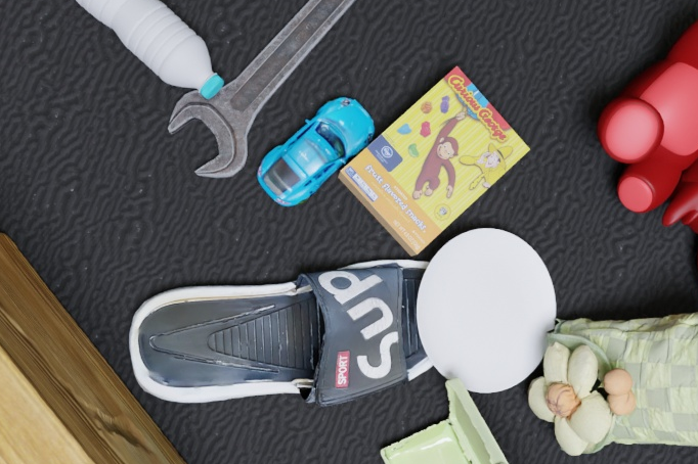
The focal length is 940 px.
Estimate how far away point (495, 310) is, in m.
0.77
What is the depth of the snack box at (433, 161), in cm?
76.4
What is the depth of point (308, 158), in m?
0.73
